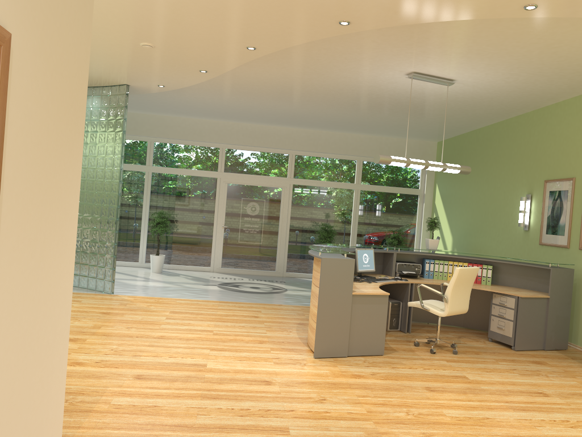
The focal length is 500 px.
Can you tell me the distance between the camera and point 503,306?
6609mm

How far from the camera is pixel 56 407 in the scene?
2835 mm

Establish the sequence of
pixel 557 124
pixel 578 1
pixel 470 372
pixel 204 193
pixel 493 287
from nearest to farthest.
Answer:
pixel 578 1 → pixel 470 372 → pixel 493 287 → pixel 557 124 → pixel 204 193

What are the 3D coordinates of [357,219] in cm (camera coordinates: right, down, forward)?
(159, 3, 1213)

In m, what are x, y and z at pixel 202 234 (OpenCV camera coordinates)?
(-2.07, 0.36, 11.76)

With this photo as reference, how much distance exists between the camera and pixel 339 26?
4.86 meters

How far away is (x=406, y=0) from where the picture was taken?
4.17 meters

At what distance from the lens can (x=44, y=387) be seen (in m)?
2.61

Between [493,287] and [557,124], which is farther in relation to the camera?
[557,124]

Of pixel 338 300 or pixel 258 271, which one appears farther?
pixel 258 271

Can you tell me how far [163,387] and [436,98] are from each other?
19.7 ft

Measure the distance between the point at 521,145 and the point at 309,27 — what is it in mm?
5180

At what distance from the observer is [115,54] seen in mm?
6418

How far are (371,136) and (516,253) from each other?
4.78 metres

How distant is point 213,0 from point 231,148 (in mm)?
7336

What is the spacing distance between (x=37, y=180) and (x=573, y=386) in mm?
5240

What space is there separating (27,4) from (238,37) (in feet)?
11.5

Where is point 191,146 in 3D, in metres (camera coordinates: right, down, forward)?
(-2.31, -1.67, 11.70)

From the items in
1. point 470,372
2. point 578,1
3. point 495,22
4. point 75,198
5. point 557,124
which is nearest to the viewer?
point 75,198

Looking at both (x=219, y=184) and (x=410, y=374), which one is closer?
(x=410, y=374)

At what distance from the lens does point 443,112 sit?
890 centimetres

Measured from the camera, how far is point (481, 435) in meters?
3.72

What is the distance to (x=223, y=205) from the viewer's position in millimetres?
11780
